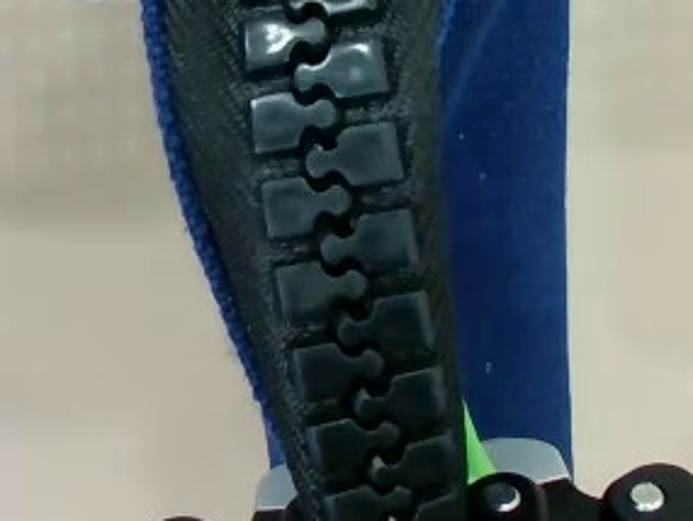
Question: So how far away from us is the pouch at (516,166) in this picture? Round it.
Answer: I'd estimate 5 inches.

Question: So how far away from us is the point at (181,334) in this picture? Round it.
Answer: I'd estimate 14 inches.

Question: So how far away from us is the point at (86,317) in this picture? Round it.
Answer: I'd estimate 14 inches.

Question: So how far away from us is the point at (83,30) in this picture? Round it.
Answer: I'd estimate 12 inches.

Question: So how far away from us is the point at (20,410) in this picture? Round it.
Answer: I'd estimate 14 inches.

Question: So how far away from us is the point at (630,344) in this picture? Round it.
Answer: I'd estimate 15 inches.

